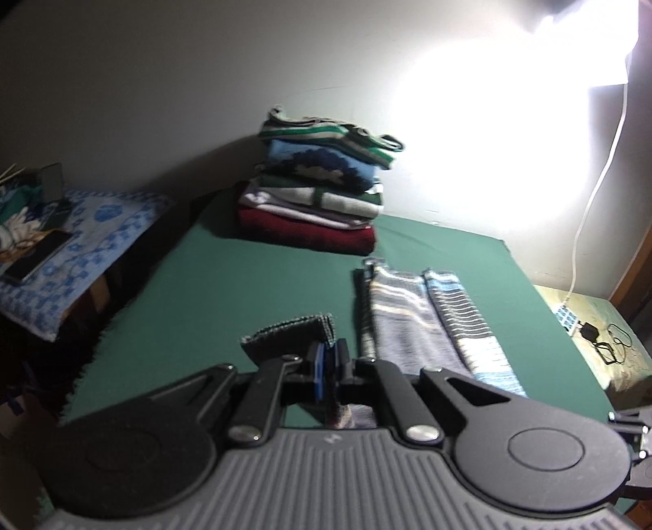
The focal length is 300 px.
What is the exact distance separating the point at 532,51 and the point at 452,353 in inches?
30.52

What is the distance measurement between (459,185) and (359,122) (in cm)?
31.2

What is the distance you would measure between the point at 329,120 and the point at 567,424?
529 millimetres

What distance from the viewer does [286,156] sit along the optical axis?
0.480 metres

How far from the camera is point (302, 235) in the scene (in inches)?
21.04

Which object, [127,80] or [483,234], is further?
[483,234]

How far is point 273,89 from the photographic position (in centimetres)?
58.3

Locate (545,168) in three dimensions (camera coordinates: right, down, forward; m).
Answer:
(0.619, -0.305, 0.706)

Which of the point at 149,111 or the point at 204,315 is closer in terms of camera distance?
the point at 204,315

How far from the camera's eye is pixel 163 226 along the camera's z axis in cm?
73.5

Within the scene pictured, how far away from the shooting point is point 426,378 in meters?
0.090

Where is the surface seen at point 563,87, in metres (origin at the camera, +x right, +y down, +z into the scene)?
(0.639, -0.517, 0.552)

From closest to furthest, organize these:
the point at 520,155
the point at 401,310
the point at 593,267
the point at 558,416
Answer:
the point at 558,416, the point at 401,310, the point at 520,155, the point at 593,267

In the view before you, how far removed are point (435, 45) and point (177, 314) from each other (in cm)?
74.2

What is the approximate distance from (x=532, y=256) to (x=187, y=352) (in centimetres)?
102.6

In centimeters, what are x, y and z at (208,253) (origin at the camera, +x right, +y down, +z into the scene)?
(-21.1, -3.0, 47.4)

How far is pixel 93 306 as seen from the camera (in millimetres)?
479

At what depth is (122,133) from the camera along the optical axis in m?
0.581

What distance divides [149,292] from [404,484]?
0.430 metres

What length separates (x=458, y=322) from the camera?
438 mm

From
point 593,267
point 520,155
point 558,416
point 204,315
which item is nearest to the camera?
point 558,416

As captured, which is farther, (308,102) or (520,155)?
(520,155)

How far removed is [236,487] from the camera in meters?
0.042
